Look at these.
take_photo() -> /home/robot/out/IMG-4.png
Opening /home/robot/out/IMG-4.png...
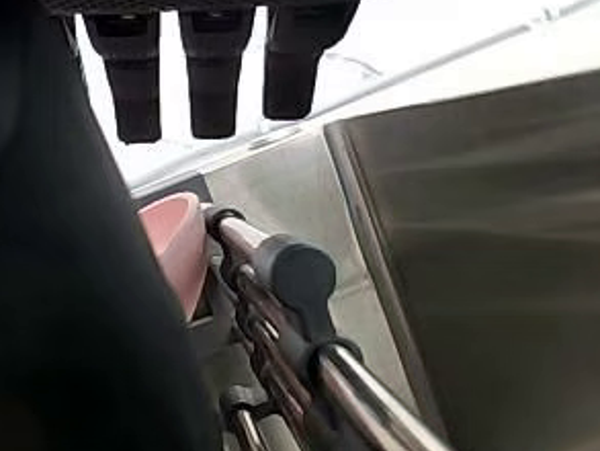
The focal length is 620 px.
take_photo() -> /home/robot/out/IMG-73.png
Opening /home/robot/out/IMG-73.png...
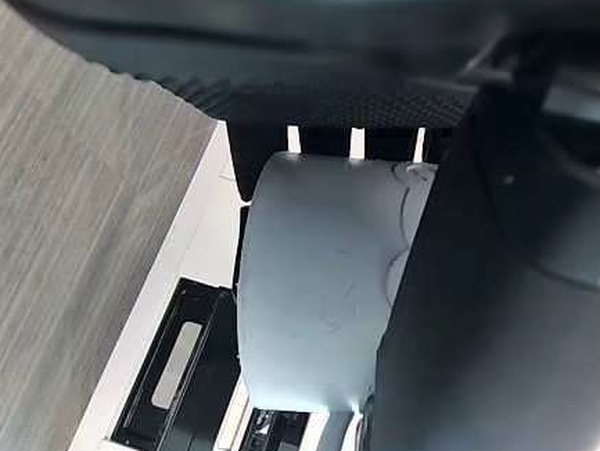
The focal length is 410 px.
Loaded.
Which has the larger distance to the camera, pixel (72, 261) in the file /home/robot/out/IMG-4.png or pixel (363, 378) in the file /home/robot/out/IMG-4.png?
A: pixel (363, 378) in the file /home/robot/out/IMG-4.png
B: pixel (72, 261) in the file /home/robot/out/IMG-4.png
A
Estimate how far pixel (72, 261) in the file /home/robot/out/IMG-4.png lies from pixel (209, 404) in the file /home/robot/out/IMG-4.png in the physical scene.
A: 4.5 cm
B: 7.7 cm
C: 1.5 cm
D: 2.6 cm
D
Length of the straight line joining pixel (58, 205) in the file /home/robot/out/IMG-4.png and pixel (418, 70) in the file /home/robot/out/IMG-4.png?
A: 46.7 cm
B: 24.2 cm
A
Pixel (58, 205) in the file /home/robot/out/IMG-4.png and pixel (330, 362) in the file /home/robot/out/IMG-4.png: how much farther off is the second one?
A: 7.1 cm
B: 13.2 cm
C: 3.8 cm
C
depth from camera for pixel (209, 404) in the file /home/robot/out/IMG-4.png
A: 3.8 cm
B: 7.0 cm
B
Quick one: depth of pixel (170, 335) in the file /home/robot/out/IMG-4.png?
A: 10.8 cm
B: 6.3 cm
B
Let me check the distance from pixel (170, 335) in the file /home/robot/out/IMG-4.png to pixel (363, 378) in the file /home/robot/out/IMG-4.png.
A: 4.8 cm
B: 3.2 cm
B
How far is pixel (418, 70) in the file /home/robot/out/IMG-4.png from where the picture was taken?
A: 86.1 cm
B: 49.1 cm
B
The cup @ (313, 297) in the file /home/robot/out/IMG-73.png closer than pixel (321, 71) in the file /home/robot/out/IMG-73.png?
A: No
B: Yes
A
